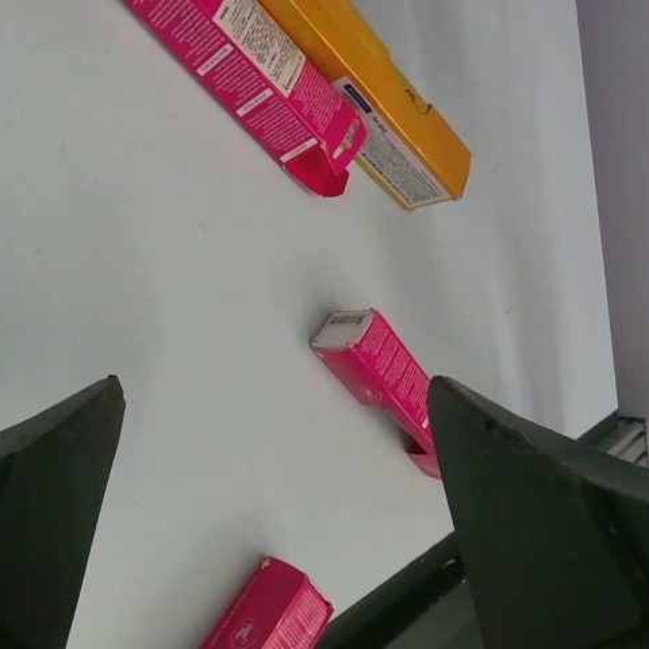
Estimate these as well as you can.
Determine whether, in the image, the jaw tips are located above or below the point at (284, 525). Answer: Above.
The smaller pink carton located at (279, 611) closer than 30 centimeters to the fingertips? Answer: Yes.
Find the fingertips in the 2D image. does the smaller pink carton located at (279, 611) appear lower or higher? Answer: Lower.
